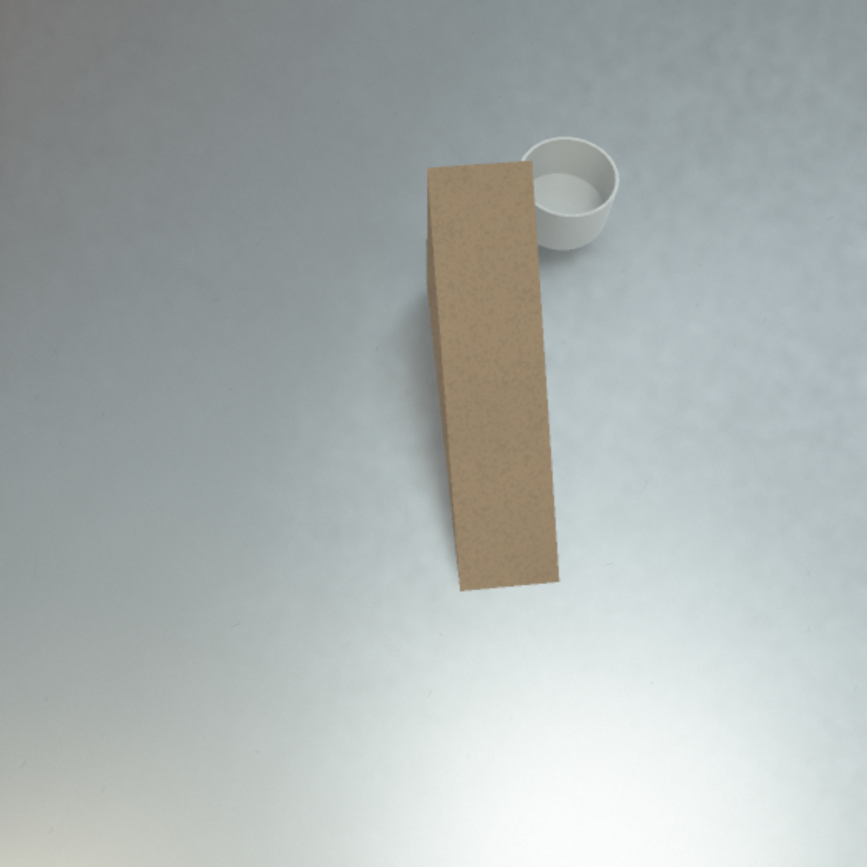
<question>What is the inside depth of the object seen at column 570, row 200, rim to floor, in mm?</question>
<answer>22 millimetres</answer>
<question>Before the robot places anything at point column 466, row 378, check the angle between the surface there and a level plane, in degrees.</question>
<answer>29 deg</answer>
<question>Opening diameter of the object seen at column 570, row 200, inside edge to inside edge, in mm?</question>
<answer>44 millimetres</answer>
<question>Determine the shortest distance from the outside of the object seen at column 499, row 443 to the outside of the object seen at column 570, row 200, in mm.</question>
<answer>24 millimetres</answer>
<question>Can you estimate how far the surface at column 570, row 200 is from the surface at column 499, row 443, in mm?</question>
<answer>148 millimetres</answer>
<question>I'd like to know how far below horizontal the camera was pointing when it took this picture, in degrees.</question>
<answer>67 deg</answer>
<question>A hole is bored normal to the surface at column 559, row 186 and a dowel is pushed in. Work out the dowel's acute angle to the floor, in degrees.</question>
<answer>90 deg</answer>
